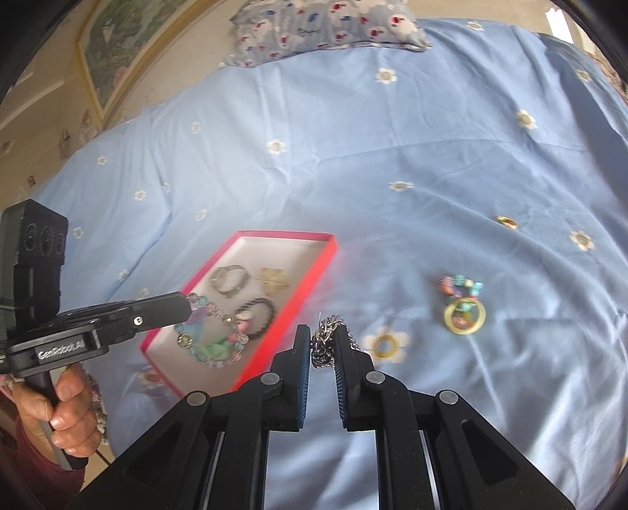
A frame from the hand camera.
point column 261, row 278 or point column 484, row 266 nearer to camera Point column 484, row 266 is nearer.
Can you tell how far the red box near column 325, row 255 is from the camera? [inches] Somewhere near 12.8 inches.
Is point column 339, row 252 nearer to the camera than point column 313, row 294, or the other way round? Looks like point column 313, row 294.
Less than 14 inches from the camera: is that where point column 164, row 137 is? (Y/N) N
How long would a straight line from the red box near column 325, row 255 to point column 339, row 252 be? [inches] roughly 1.3 inches
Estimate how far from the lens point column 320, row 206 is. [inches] Roughly 17.6 inches from the viewpoint.
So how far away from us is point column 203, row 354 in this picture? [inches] The camera is 10.4 inches from point column 203, row 354.
